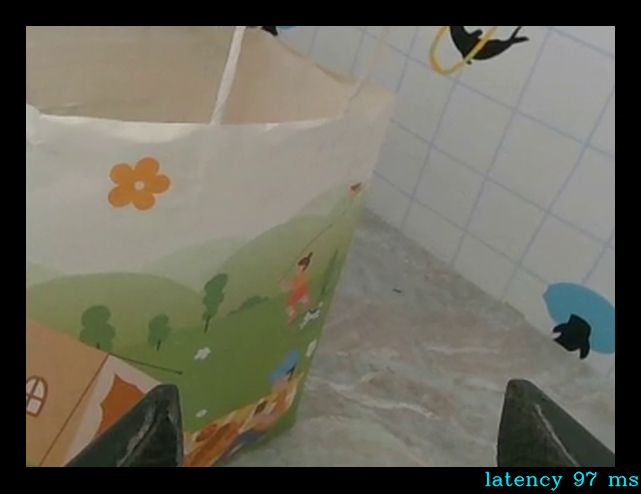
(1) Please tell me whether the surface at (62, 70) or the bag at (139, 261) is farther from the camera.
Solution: The surface at (62, 70)
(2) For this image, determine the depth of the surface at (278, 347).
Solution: 16.0 inches
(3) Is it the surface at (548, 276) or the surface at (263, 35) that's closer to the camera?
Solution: The surface at (263, 35)
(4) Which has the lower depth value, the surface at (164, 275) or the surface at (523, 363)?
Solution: The surface at (164, 275)
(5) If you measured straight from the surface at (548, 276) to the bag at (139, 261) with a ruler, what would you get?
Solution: 20.1 inches
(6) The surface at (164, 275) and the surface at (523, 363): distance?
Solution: 17.0 inches
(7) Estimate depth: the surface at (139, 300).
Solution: 12.0 inches
